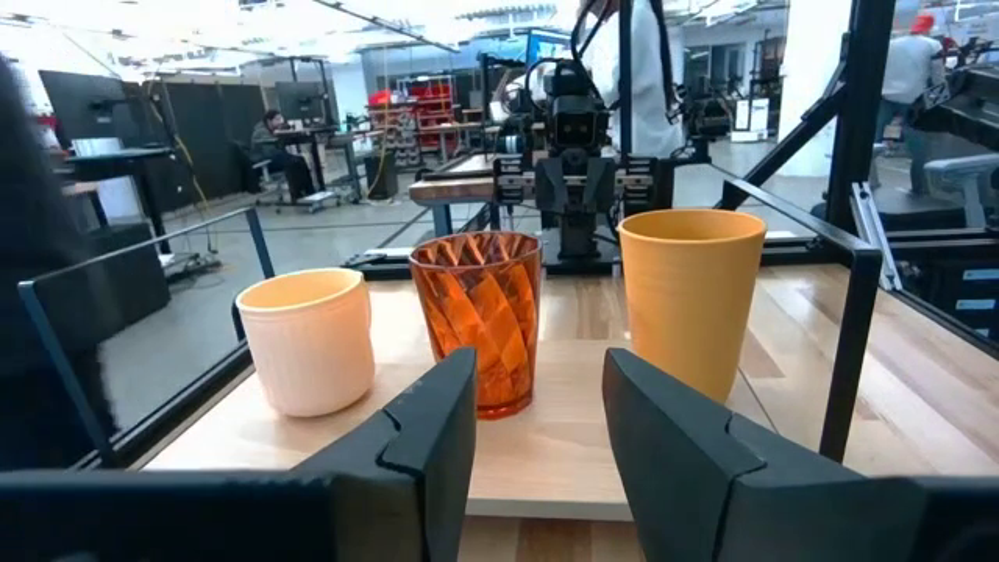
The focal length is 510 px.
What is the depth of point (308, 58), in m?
4.489
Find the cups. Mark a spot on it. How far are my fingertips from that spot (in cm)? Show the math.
Where the fingertips would meet: pixel (549, 373), depth ≈ 11.0 cm
Cups: pixel (475, 319), depth ≈ 32.4 cm
Ahead = object depth − fingertip depth = 32.4 − 11.0 = 21.4 cm
Right of the fingertips ≈ -2.8 cm
Down from the fingertips ≈ 0.3 cm
Distance = √(ahead² + right² + down²) = √(21.4² + (-2.8)² + 0.3²) = 21.6 cm
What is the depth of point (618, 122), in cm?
59.8
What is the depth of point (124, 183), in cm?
340.7
